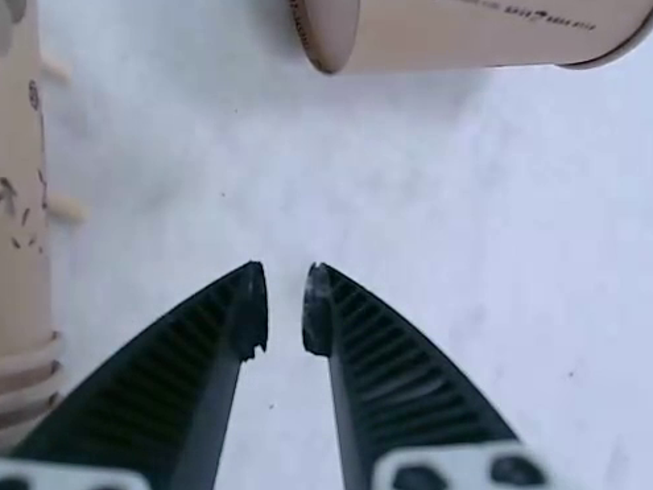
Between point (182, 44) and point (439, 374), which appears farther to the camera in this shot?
point (182, 44)

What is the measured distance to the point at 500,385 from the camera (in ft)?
0.79

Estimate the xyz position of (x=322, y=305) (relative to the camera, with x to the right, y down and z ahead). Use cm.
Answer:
(-0.1, 1.3, 13.1)

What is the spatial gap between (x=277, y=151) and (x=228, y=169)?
0.02 m

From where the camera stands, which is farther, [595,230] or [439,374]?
[595,230]

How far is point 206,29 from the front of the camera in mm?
191

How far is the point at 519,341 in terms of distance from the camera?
0.24 metres

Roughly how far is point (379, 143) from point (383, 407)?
13.7 cm

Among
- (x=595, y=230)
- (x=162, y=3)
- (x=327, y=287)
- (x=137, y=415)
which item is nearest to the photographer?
(x=137, y=415)

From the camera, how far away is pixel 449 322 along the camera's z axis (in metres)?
0.23

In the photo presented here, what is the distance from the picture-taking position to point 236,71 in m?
0.20

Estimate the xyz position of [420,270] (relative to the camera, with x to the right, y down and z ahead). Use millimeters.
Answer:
(35, 9, 226)

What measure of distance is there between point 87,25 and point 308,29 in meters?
0.07

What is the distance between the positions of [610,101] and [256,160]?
0.17 m

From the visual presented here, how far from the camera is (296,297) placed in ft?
0.69

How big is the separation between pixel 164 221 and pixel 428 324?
0.11 metres

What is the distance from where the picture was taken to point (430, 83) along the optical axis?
22.7cm

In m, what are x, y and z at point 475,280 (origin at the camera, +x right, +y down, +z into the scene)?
(0.058, 0.014, 0.235)

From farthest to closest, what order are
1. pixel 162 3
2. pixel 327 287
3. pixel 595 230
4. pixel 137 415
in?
pixel 595 230 → pixel 162 3 → pixel 327 287 → pixel 137 415

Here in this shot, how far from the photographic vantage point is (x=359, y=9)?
0.15 metres

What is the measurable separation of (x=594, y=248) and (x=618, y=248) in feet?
0.04

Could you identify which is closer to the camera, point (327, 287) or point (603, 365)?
point (327, 287)

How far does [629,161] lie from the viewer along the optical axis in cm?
26.7
